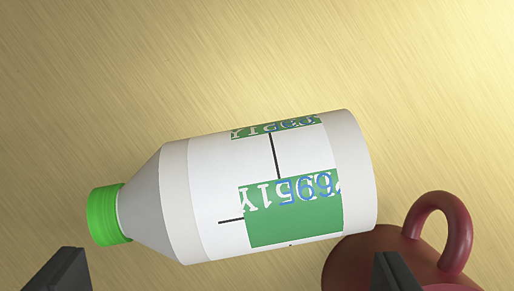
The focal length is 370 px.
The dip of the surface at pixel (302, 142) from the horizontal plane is 45°.
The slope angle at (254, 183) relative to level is 20°.
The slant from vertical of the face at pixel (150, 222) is 55°.
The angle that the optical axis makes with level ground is 82°.
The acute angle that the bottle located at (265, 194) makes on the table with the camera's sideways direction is 11°.
